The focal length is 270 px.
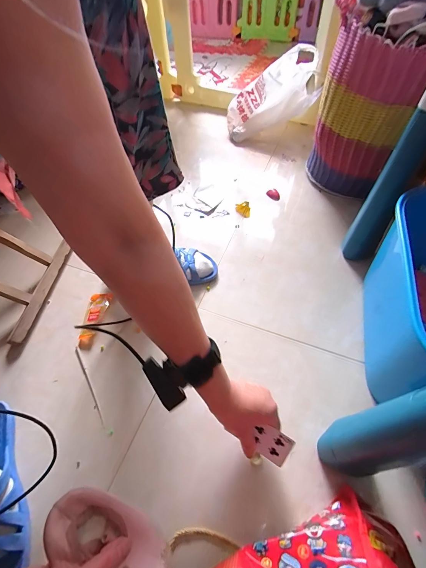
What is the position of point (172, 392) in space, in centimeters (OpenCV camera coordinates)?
(-5.2, 14.0, 34.7)

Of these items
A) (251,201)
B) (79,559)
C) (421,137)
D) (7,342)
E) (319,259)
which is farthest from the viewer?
(251,201)

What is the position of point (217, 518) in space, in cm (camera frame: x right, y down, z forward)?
(0.7, 34.6, 39.8)

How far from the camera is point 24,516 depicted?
37.8cm

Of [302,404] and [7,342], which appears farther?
[7,342]

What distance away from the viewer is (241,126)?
959 mm

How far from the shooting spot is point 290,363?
51.9 centimetres

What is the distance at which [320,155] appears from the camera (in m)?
0.763

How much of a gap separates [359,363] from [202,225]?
50.4 centimetres

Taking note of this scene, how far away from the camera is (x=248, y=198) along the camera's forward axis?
2.623 ft

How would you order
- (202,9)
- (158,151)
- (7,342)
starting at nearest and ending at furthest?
(158,151) → (7,342) → (202,9)

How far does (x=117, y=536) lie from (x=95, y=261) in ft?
0.916

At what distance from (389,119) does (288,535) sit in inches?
29.88

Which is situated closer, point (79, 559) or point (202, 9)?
point (79, 559)

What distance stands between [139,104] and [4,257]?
0.647 metres

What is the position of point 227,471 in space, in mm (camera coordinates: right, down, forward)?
(23, 299, 431)

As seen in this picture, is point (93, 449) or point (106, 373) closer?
point (93, 449)

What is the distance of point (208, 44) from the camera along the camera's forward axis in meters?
1.699

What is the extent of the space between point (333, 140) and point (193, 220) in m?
0.414

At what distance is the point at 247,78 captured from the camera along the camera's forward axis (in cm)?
127.6

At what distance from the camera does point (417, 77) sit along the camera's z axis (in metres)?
0.560

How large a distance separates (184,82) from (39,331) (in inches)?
45.94

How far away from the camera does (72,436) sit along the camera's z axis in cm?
44.7
